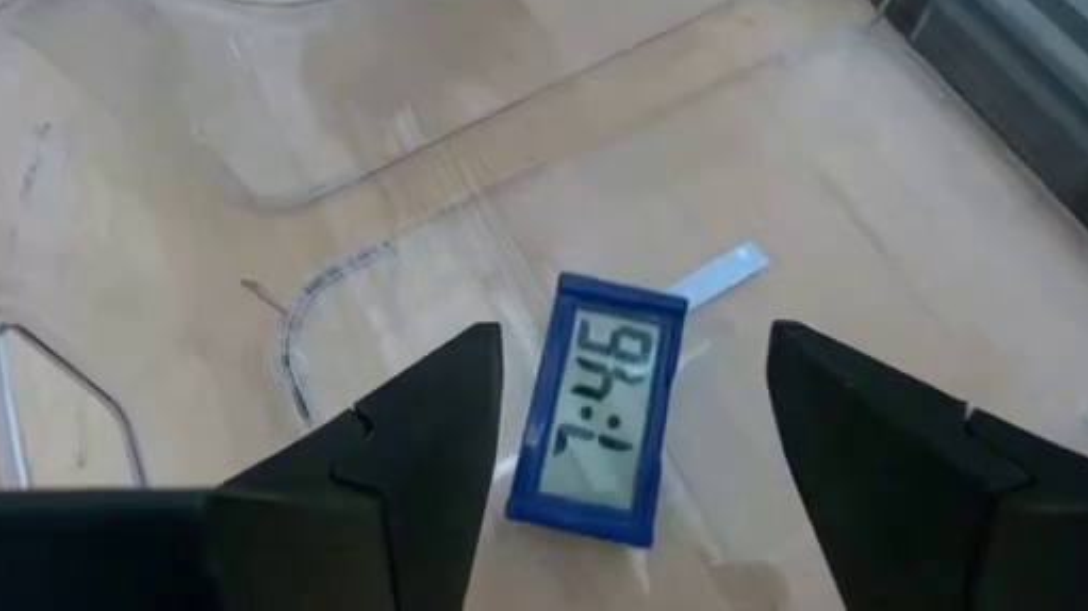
The blue clock at (603,403) — how wide is it in reality? In centimetres, please. about 3.3 cm
how long is the blue clock at (603,403) actually, not in the image
In centimetres, please. about 6.0 cm
